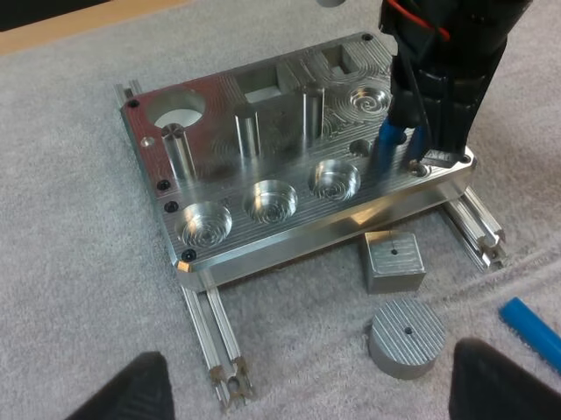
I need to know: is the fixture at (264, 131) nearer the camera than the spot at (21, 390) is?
nope

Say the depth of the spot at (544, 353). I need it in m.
0.377 metres from the camera.

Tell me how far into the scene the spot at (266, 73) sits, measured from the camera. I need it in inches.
The depth is 19.0 inches.

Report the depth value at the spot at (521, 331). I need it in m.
I'd say 0.388 metres.

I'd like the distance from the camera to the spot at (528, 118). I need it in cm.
Maybe 51.8 centimetres.

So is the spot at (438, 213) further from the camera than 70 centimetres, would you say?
nope

